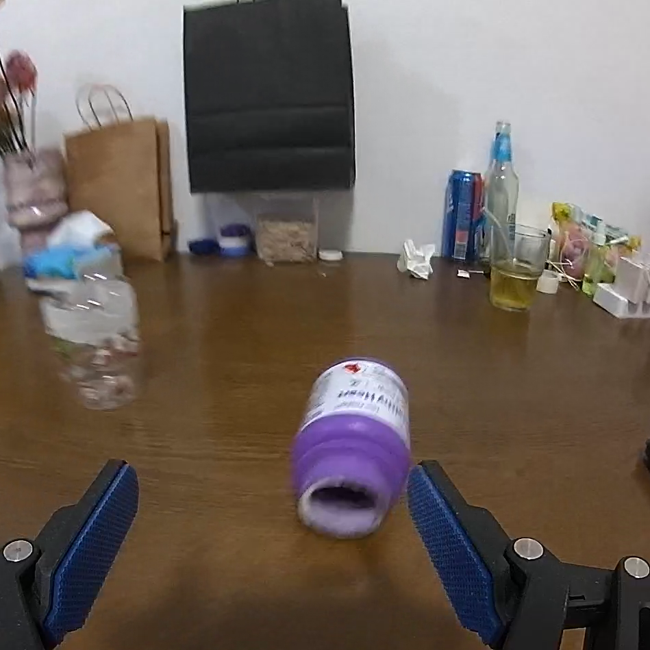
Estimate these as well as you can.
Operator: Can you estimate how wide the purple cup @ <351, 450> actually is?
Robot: 60mm
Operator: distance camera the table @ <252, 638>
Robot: 154mm
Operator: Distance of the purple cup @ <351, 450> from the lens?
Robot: 190mm
